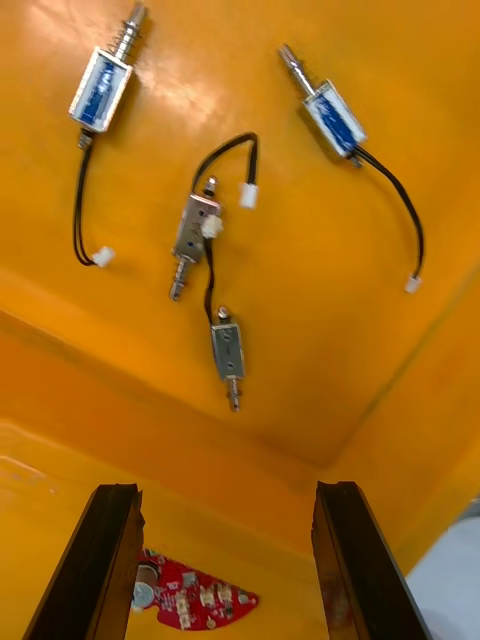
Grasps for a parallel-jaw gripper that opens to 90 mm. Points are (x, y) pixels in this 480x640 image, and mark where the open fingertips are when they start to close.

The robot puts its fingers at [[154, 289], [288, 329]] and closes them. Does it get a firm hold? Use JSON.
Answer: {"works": false, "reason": "slips"}

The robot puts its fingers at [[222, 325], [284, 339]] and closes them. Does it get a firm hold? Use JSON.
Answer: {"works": false, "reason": "finger_hits_object"}

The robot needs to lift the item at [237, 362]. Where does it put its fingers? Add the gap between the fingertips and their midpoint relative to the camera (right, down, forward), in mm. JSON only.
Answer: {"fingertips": [[192, 344], [261, 334]], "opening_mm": 37, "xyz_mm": [-2, 15, 207]}

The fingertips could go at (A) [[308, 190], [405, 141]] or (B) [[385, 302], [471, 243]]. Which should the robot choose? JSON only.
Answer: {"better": "A", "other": "slips"}

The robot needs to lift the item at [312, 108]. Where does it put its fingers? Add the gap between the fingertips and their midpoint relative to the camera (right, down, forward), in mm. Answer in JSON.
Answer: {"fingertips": [[334, 183], [382, 140]], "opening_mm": 29, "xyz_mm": [60, -69, 183]}

